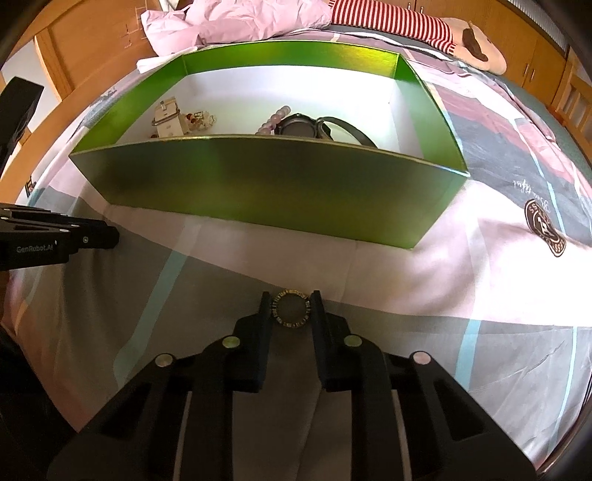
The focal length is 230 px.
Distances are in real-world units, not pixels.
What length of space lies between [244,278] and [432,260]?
0.122 meters

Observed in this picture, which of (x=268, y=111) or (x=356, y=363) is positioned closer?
(x=356, y=363)

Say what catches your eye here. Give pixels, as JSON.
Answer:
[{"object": "gold ring", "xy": [291, 310]}]

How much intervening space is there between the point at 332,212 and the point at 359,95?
0.197 metres

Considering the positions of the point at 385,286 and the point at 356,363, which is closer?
the point at 356,363

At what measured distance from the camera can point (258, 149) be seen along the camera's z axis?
0.091 m

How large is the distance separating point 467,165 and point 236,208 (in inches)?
8.77

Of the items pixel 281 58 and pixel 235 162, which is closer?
pixel 235 162

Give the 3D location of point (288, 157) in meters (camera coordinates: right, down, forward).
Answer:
(-0.002, -0.035, 0.092)

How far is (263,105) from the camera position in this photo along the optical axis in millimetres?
224

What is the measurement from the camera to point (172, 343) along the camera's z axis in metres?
0.114

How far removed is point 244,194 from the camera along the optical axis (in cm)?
12.2

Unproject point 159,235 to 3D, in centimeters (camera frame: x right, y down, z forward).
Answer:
(-10.0, -0.4, 15.0)

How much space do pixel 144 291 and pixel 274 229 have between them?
10.1cm

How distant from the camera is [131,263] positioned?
14.0 centimetres

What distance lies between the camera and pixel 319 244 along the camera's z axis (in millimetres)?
141

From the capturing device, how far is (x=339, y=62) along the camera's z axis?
19.2cm

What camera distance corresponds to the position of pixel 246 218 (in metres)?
0.144
